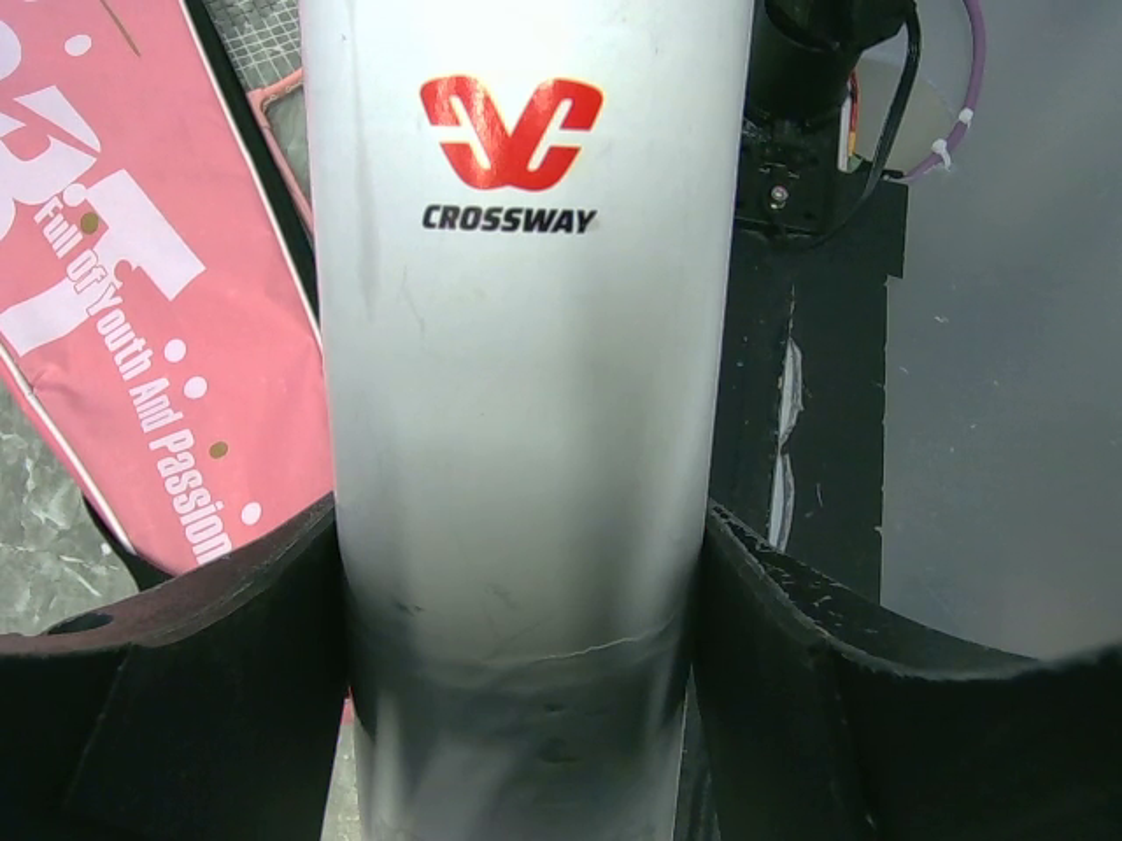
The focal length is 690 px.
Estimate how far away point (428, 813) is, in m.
0.108
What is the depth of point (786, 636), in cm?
7.9
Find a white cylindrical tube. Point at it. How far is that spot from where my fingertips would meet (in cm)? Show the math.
Where the fingertips would meet: at (531, 506), depth: about 14.9 cm
White cylindrical tube: at (523, 162), depth: about 7.8 cm
Forward = object depth - fingertip depth = 7.8 - 14.9 = -7.1 cm
Right of the fingertips: about 0.2 cm
Down from the fingertips: about -4.8 cm
Distance = sqrt(forward^2 + right^2 + down^2) = sqrt((-7.1)^2 + 0.2^2 + (-4.8)^2) = 8.6 cm
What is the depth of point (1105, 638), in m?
0.318
